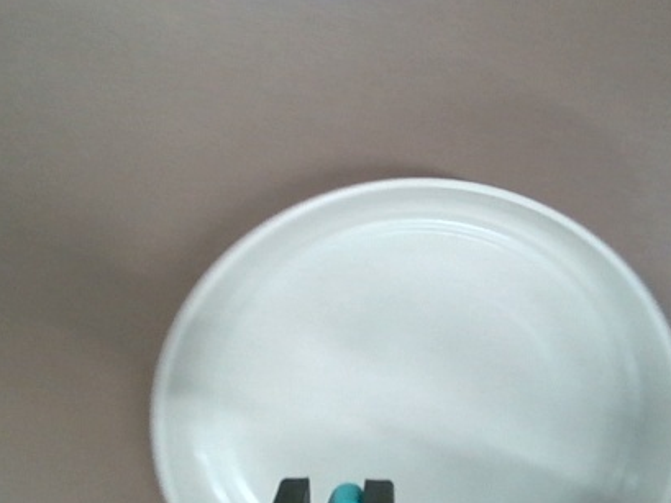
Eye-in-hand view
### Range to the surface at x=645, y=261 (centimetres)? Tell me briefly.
In this image, the depth of the surface at x=645, y=261 is roughly 23.7 cm.

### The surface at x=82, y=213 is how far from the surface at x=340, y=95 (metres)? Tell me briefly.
The real-world distance between the surface at x=340, y=95 and the surface at x=82, y=213 is approximately 0.111 m.

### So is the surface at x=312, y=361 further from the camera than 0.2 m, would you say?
yes

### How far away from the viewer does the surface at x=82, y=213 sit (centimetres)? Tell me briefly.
The z-distance from the camera to the surface at x=82, y=213 is 25.7 cm.

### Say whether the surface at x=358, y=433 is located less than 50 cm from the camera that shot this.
yes

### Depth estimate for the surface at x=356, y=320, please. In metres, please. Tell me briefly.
The camera is separated from the surface at x=356, y=320 by 0.247 m.

